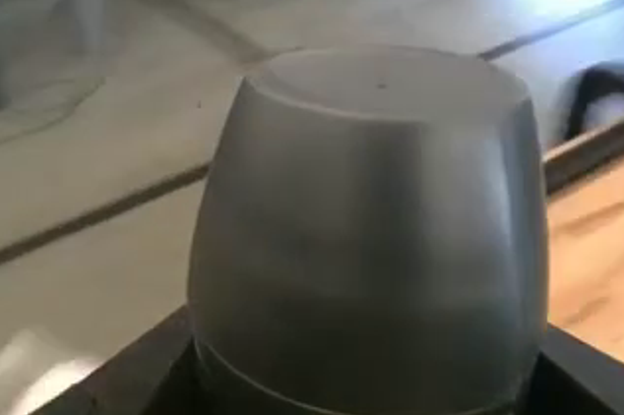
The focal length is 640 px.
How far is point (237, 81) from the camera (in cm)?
268.0
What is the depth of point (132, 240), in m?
1.930
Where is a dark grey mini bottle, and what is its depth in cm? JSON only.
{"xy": [369, 252], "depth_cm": 6.9}
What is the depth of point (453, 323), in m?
0.071
